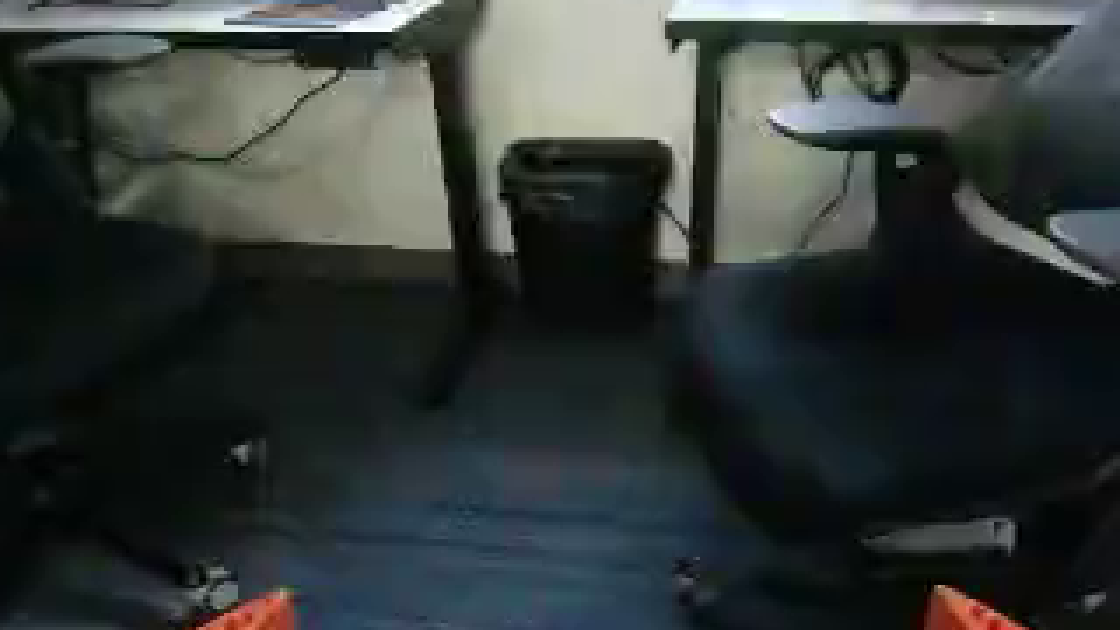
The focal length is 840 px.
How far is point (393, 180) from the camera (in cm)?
209.3
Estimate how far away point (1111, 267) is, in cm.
50.7
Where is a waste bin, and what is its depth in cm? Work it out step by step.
Position in the image: (593, 232)
Edge pixels: (584, 138), (584, 330)
Apparent span = 330 - 138 = 192 px
True span: about 43.2 cm
Distance from the camera = focal length * true span / apparent span = 840 * 43.2 / 192 = 189.0 cm
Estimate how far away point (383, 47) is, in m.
1.31
